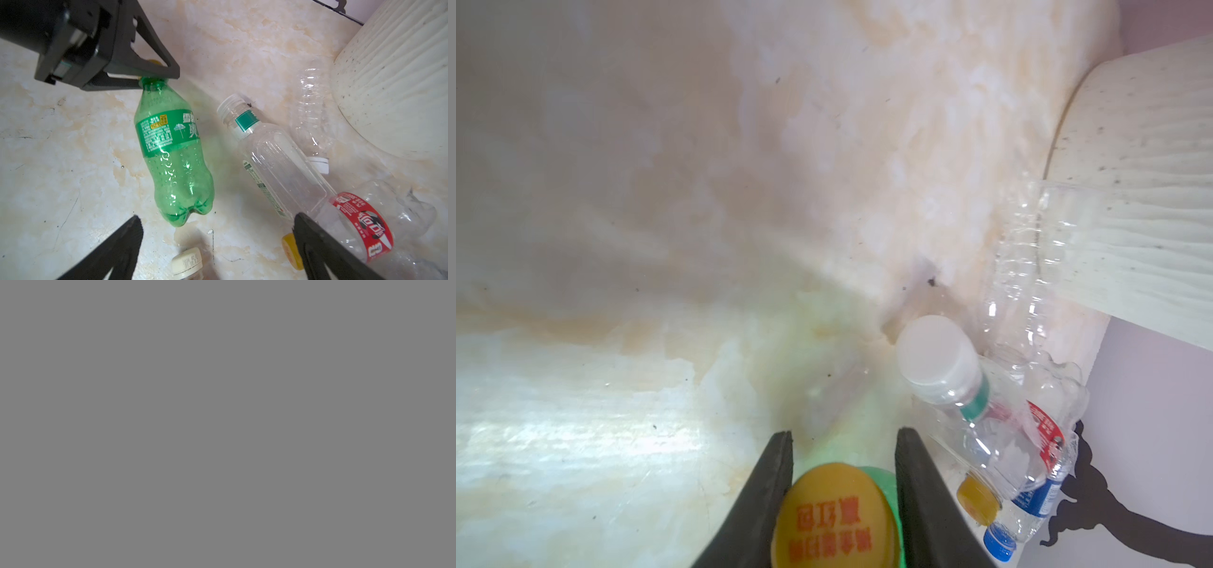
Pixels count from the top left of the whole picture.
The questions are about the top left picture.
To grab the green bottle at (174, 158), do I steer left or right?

Left

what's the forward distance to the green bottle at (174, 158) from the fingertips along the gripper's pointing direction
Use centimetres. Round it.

5 cm

